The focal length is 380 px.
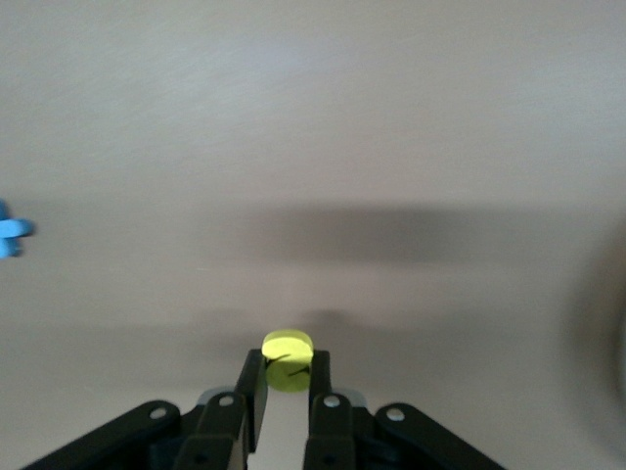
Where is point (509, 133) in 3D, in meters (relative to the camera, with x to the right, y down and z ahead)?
(0.097, -0.051, 0.188)

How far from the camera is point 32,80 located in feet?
0.588

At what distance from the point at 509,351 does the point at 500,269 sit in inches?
1.91

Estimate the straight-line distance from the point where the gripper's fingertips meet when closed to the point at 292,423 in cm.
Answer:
7.3

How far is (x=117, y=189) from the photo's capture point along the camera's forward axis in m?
0.190

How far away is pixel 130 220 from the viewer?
19.3 cm

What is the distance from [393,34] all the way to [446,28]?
2.5 centimetres

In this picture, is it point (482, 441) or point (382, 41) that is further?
point (482, 441)

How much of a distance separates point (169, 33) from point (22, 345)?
0.600ft

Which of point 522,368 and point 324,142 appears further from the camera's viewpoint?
point 522,368

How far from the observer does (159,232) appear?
19.5cm

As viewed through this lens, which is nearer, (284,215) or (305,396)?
(284,215)

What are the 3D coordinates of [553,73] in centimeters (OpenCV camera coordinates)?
(11.5, -7.9, 18.2)

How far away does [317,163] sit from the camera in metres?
0.189

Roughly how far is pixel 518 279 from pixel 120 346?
0.723 ft

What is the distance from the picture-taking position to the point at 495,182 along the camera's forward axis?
0.193m

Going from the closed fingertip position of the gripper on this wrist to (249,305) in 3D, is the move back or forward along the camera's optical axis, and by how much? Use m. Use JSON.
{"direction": "forward", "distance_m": 0.040}

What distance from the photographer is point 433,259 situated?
20.0cm

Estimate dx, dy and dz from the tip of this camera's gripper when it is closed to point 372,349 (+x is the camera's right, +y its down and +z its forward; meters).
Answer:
(0.042, 0.003, 0.046)

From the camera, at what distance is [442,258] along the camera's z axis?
20.0cm

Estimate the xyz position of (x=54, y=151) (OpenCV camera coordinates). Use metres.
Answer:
(-0.130, -0.042, 0.186)

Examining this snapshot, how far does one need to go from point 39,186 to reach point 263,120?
0.118 m

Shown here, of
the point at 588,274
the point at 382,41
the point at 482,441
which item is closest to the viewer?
the point at 382,41

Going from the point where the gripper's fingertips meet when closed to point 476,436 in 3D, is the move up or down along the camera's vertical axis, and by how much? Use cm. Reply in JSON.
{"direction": "down", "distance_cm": 5.8}

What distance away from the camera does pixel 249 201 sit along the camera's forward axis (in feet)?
0.631

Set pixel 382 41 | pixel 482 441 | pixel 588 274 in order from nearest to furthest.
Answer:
pixel 382 41
pixel 588 274
pixel 482 441

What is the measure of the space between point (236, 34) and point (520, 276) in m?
0.190
